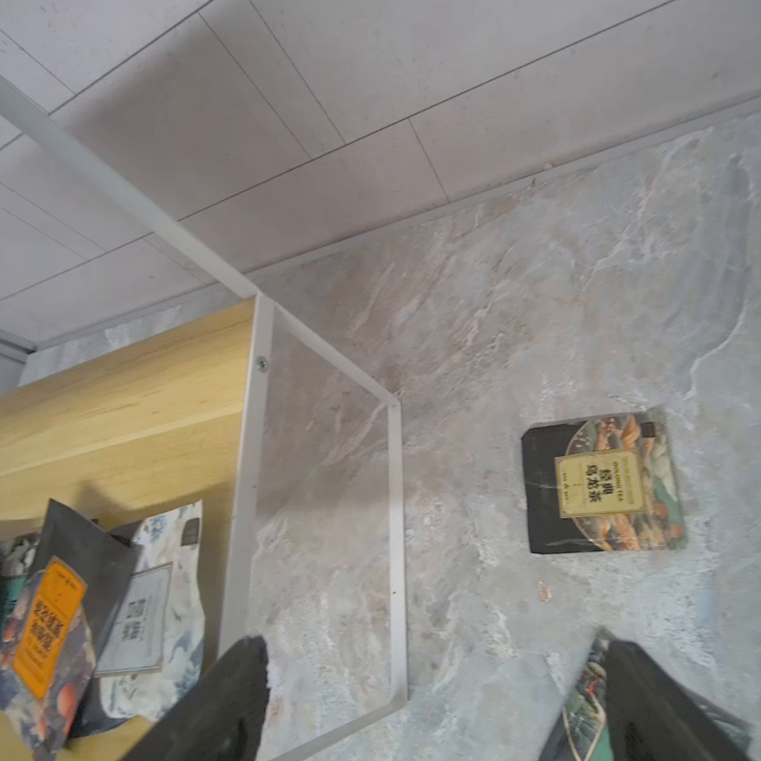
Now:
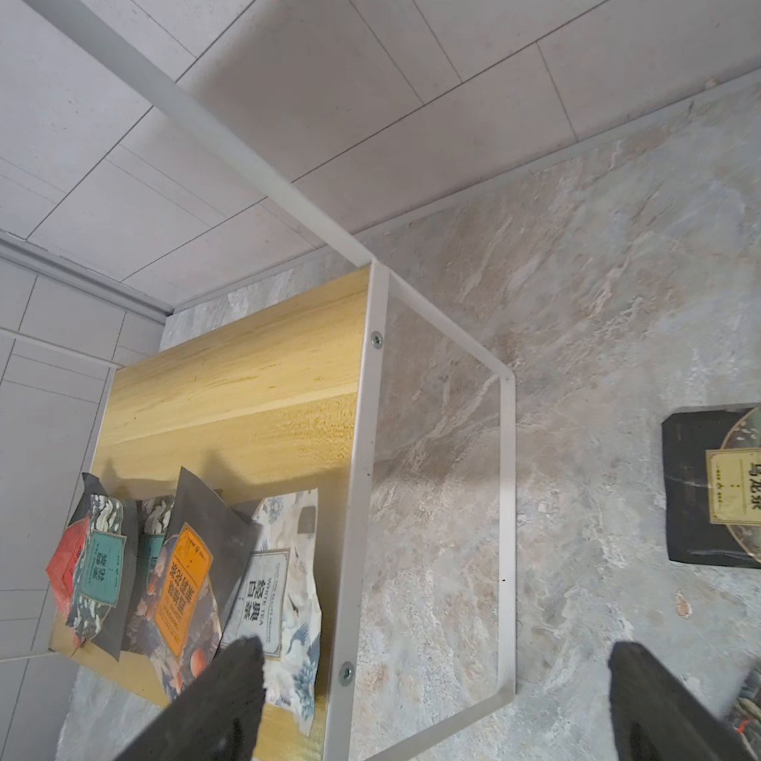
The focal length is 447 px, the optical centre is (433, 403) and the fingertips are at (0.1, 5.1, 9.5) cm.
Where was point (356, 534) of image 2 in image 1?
[242, 543]
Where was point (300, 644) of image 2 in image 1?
[183, 651]
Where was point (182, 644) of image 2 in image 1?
[48, 684]
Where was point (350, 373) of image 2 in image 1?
[236, 394]
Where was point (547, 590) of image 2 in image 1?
[433, 596]
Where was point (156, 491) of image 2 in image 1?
[16, 531]
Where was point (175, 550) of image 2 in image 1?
[40, 587]
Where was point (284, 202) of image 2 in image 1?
[170, 238]
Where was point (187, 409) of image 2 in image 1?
[56, 442]
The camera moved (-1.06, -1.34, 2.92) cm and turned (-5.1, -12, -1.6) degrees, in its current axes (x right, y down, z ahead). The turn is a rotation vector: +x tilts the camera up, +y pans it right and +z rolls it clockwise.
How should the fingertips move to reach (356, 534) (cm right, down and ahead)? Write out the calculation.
Same point in image 1: (242, 543)
Lens distortion: small
With the camera's turn undone = (242, 543) rotated by (5.1, 12, 1.6) degrees = (345, 489)
Disparity in y = 489 - 534 = -45 px
Pixels from centre = 489 - 403 = 86 px
Depth = (focal length × move down - pixels from centre × move ahead) / disparity = (447 × (-1.34) - 86 × 2.92) / (-45) = (-598.98 - 251.12) / (-45) = -850.1 / (-45) = 18.9 cm
Right of the camera ≈ -3.2 cm
Down from the camera ≈ 5.1 cm
From the fingertips = (right, down, depth) - fingertips = (-3.2, 5.1, 18.9) - (0.1, 5.1, 9.5) = (-3.3, 0.0, 9.4) cm
Between the fingers? no
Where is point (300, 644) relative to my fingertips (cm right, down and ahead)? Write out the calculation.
Same point in image 1: (183, 651)
Lens distortion: small
With the camera's turn undone = (183, 651) rotated by (5.1, 12, 1.6) degrees = (296, 578)
Disparity in y = 578 - 644 = -66 px
Pixels from centre = 578 - 403 = 175 px
Depth = (focal length × move down - pixels from centre × move ahead) / disparity = (447 × (-1.34) - 175 × 2.92) / (-66) = (-598.98 - 511) / (-66) = -1109.98 / (-66) = 16.8 cm
Right of the camera ≈ -5.0 cm
Down from the camera ≈ 8.4 cm
From the fingertips = (right, down, depth) - fingertips = (-5.0, 8.4, 16.8) - (0.1, 5.1, 9.5) = (-5.1, 3.3, 7.3) cm
Between the fingers? no
